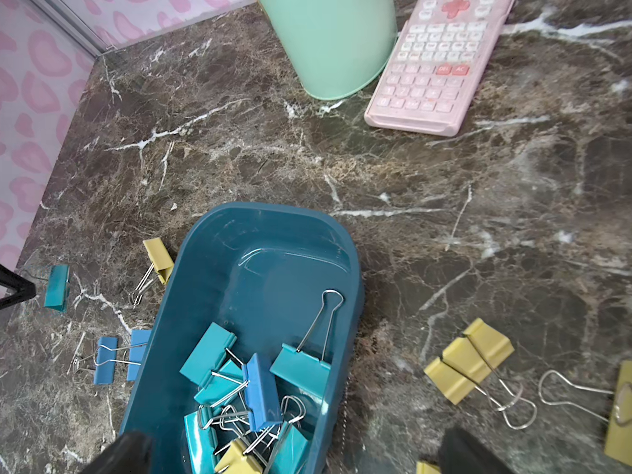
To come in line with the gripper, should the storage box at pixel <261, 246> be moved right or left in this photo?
Right
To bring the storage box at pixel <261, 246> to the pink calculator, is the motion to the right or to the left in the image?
Right
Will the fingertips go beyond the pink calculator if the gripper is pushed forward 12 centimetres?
No
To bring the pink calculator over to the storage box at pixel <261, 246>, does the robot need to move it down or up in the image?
Down
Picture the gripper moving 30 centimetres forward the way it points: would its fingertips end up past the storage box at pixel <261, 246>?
Yes
